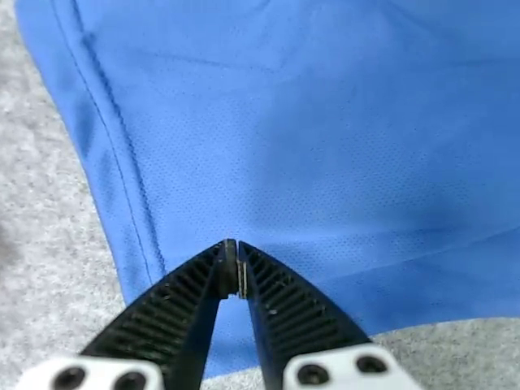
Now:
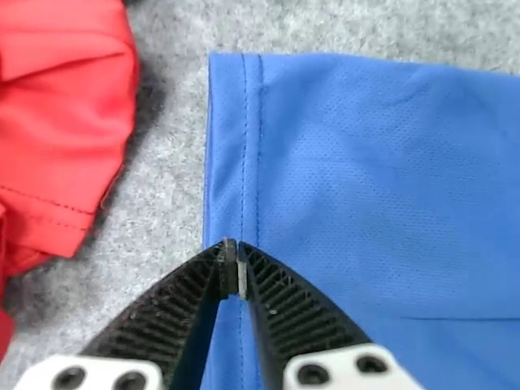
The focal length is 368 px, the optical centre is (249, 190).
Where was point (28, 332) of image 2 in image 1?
out of view
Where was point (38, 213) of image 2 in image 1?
out of view
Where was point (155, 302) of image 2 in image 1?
on the gripper
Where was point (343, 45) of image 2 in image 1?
out of view
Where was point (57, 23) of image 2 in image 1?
out of view
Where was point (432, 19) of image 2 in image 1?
out of view
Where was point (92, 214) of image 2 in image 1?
out of view
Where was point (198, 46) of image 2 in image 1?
out of view
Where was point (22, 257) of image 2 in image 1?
out of view
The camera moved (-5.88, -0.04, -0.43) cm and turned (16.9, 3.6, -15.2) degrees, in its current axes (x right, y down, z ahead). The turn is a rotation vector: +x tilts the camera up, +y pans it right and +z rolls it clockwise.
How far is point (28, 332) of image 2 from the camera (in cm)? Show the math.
Match in image 1: out of view, so can't triangulate
Estimated depth ≈ 14.6 cm
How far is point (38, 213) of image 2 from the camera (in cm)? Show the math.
Match in image 1: out of view, so can't triangulate
Estimated depth ≈ 12.9 cm
